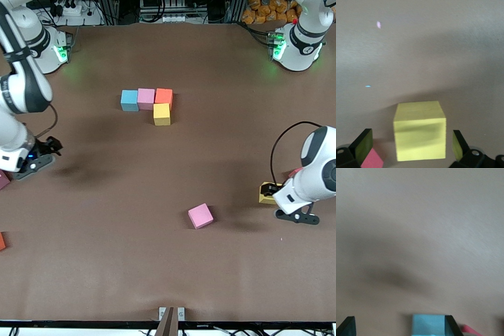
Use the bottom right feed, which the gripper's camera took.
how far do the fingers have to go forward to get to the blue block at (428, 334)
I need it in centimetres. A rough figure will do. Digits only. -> 3
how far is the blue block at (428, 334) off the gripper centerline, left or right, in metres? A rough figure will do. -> right: 0.04
